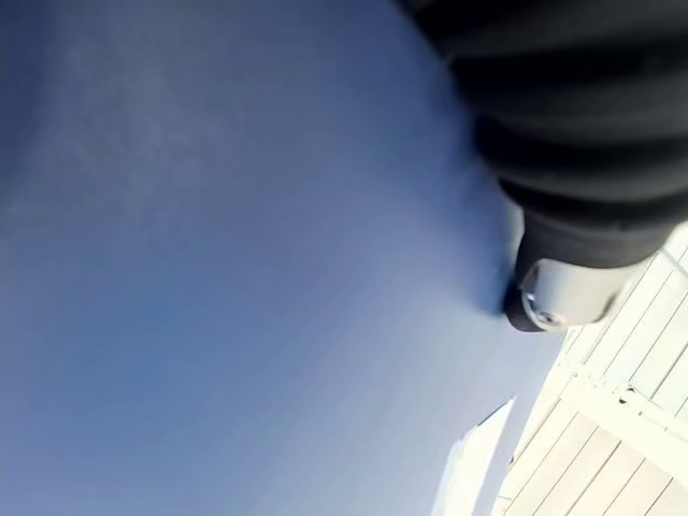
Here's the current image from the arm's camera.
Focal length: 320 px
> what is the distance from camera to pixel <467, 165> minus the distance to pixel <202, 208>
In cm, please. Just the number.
2.9
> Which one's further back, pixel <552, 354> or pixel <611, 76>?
pixel <552, 354>
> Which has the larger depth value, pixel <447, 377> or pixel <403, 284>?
pixel <447, 377>
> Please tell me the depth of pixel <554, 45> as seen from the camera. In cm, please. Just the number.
4.3
